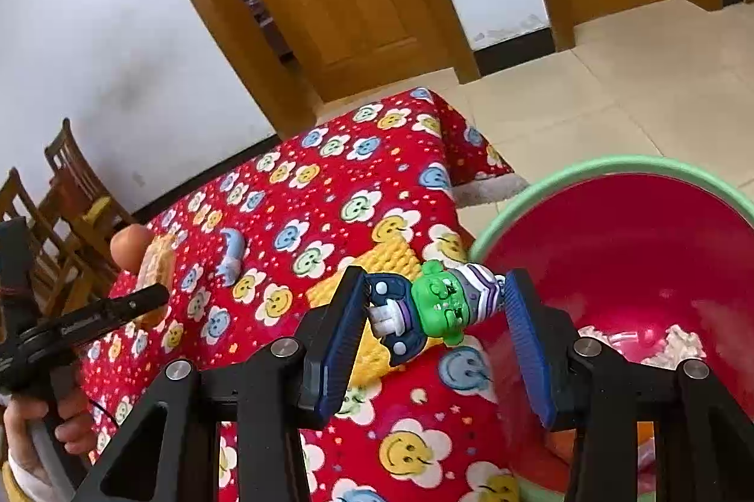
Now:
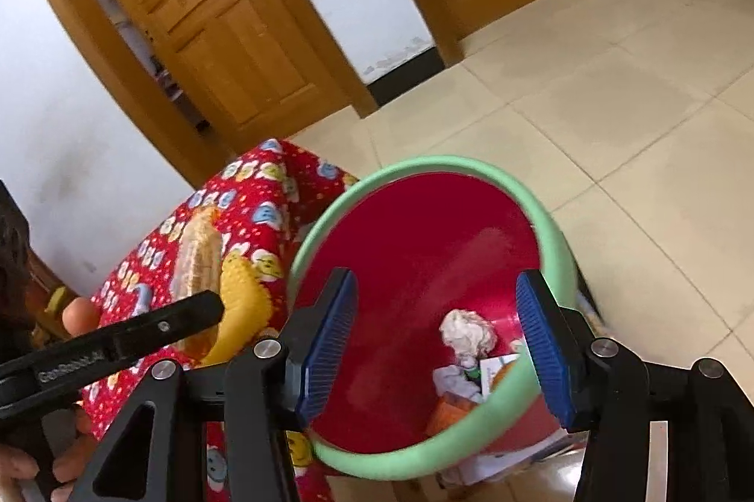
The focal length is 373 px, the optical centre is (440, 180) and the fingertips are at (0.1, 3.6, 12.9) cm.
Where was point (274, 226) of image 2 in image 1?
[449, 194]
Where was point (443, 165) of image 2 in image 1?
[665, 169]
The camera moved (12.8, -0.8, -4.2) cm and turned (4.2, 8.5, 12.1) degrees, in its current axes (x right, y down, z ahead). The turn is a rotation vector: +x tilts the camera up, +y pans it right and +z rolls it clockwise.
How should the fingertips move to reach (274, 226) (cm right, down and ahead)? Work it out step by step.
In image 1: (449, 194)
Lens distortion: too large to triangulate
Depth ≈ 33.0 cm
Right of the camera ≈ -15.8 cm
Down from the camera ≈ 4.4 cm
Offset = (right, down, depth) − fingertips = (-15.8, 4.4, 33.0) − (0.1, 3.6, 12.9) = (-15.9, 0.8, 20.1) cm
Is that point where the fingertips would close? no
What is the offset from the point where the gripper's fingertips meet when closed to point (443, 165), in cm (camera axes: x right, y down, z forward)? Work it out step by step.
In image 1: (665, 169)
Lens distortion: too large to triangulate
Depth ≈ 29.3 cm
Right of the camera = (x − centre x) × depth / focal length = (443 − 440) × 29.3 / 373 = 0.2 cm
Down from the camera = (y − centre y) × depth / focal length = (165 − 180) × 29.3 / 373 = -1.2 cm
Offset = (right, down, depth) − fingertips = (0.2, -1.2, 29.3) − (0.1, 3.6, 12.9) = (0.1, -4.8, 16.4) cm
Is that point where the fingertips would close? no
